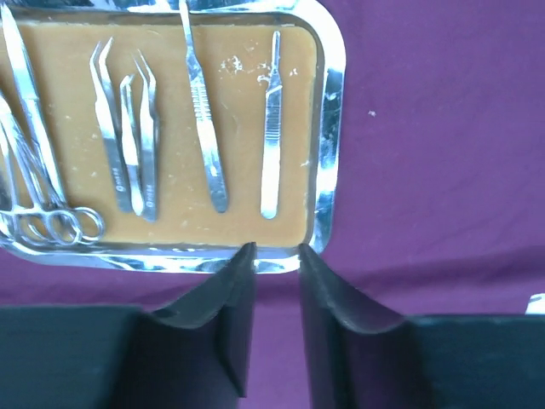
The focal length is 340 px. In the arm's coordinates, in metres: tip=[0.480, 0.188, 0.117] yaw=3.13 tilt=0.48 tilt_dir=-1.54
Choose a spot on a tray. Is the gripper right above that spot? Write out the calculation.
Tray: at (307, 14)
Where the gripper would land: (280, 181)
Offset right in the image: about 0.016 m
Offset up in the image: about 0.103 m
Image right, in the arm's axes = (cos(yaw), sin(yaw)) = (cos(3.13), sin(3.13)) = (-1.000, 0.012)
Image up, in the arm's axes = (-sin(yaw), cos(yaw)) = (-0.012, -1.000)
Move = offset right * image right + offset up * image up = 0.016 * (-1.000, 0.012) + 0.103 * (-0.012, -1.000) = (-0.017, -0.103) m
Target = tip + move = (0.480, 0.188) + (-0.017, -0.103) = (0.463, 0.085) m
Distance to move = sqrt((-0.017)^2 + (-0.103)^2) = 0.104 m
Lined up (within 0.02 m)? 0.104 >= 0.02, so no
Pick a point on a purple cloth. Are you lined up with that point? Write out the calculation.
Purple cloth: at (439, 229)
Where the gripper would land: (280, 181)
Offset right in the image: about 0.123 m
Offset up in the image: about -0.041 m
Image right, in the arm's axes = (cos(yaw), sin(yaw)) = (cos(3.13), sin(3.13)) = (-1.000, 0.012)
Image up, in the arm's axes = (-sin(yaw), cos(yaw)) = (-0.012, -1.000)
Move = offset right * image right + offset up * image up = 0.123 * (-1.000, 0.012) + (-0.041) * (-0.012, -1.000) = (-0.123, 0.042) m
Target = tip + move = (0.480, 0.188) + (-0.123, 0.042) = (0.357, 0.230) m
Distance to move = sqrt((-0.123)^2 + 0.042^2) = 0.130 m
Lined up (within 0.02 m)? 0.130 >= 0.02, so no
